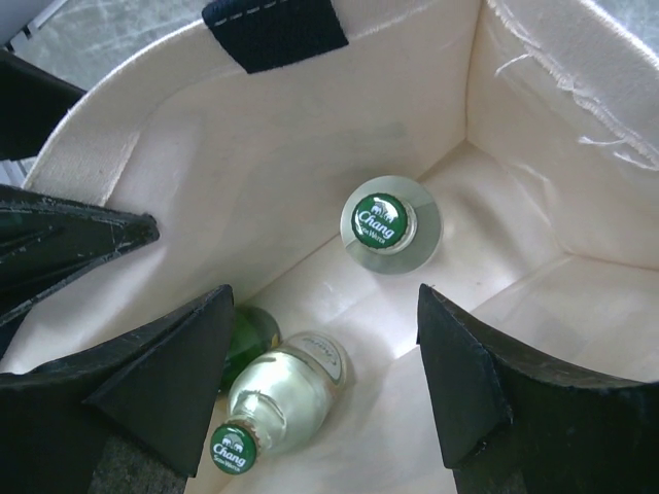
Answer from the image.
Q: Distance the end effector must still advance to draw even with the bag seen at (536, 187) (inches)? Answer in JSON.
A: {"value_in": 5.7}
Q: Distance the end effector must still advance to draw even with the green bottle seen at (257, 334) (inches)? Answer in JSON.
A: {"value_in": 3.0}
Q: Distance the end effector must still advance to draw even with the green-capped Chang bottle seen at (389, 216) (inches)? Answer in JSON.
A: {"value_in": 2.1}
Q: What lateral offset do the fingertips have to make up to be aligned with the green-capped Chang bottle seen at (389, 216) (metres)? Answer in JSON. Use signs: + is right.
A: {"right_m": 0.030}
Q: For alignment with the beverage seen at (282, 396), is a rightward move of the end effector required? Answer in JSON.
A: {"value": false}
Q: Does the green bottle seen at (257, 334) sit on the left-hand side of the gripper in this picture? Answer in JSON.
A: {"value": true}
